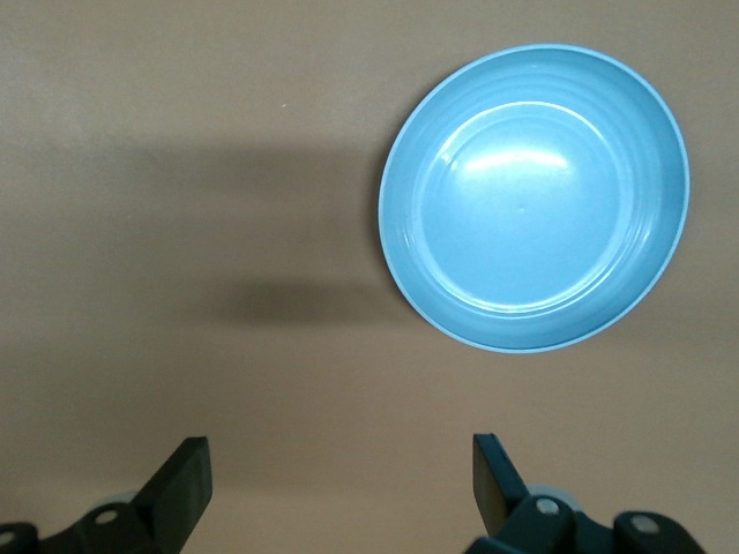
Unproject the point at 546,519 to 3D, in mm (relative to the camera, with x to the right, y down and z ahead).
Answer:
(39, 54, 99)

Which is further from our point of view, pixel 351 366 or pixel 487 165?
pixel 351 366

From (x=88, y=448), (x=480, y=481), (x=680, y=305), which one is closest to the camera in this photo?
(x=480, y=481)

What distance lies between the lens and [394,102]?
0.948 ft

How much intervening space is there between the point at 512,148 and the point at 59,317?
350mm

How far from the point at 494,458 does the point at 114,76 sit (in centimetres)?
31.7

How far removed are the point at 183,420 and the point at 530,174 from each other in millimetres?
321

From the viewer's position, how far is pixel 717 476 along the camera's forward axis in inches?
14.12

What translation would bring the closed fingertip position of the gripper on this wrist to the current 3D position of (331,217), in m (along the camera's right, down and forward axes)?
(-0.017, -0.102, 0.146)

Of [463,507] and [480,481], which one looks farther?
[463,507]

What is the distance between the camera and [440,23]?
0.276 m

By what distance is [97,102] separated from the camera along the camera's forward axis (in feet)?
0.959

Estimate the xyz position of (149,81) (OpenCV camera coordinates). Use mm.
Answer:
(-145, -129, 288)

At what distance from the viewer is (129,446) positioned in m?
0.364

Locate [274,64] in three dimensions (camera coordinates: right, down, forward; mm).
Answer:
(-63, -138, 284)

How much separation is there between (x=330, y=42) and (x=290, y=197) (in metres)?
0.102

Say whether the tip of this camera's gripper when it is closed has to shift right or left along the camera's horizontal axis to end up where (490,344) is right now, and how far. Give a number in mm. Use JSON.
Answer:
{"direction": "right", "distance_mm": 93}

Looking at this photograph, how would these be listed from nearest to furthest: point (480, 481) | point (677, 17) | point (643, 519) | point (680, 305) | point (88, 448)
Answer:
point (643, 519)
point (480, 481)
point (677, 17)
point (680, 305)
point (88, 448)

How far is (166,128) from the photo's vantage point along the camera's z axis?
296mm

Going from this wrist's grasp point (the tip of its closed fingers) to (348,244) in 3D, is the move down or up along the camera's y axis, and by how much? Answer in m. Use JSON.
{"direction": "up", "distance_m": 0.084}

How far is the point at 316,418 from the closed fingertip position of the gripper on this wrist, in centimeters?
19.9

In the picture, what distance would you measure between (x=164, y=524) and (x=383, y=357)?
23.1cm

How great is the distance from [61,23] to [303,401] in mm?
302

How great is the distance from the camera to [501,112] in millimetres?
284

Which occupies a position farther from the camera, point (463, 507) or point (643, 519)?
point (463, 507)

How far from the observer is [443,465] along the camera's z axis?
362mm

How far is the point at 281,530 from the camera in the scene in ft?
1.259
